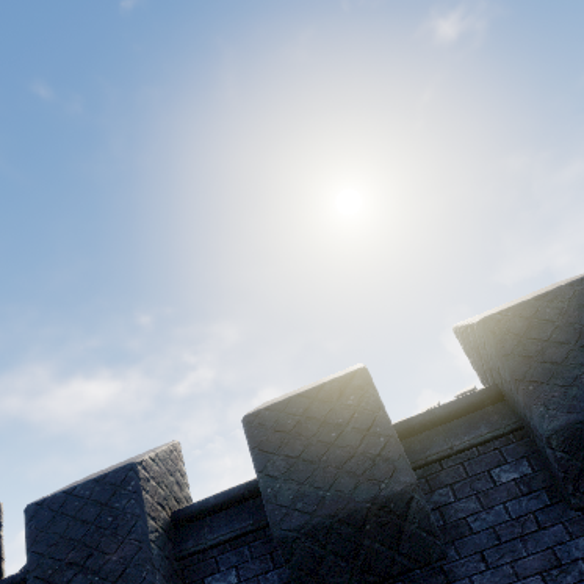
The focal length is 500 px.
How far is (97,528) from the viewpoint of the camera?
4.79 m

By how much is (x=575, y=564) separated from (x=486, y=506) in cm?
79

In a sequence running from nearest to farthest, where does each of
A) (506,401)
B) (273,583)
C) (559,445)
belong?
(559,445)
(273,583)
(506,401)

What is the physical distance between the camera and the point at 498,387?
4955mm

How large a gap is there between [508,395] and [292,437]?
210 cm

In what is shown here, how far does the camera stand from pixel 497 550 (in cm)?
428

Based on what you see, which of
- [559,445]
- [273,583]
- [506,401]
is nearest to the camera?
[559,445]

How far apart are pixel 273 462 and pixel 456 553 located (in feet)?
5.99

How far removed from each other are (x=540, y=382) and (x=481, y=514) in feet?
4.29

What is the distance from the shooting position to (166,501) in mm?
5275

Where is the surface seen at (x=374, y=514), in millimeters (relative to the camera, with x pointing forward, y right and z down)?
(4249, 724, 1963)

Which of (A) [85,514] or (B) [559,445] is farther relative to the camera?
(A) [85,514]

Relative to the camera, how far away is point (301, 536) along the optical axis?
14.1 feet

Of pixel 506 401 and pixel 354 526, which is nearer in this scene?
pixel 354 526

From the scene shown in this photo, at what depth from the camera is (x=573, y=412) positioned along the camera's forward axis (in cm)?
420

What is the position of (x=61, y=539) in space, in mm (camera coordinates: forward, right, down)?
(4835, -2314, 2513)

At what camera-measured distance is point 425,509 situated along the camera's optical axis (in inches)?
165

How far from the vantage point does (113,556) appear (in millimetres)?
4616

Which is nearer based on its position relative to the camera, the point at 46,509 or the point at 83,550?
the point at 83,550

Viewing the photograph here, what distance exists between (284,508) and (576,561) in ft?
8.23

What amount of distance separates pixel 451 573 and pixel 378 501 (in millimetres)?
935

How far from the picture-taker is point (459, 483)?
4616mm

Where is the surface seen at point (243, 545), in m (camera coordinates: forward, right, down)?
(4.85, -0.49, 2.57)
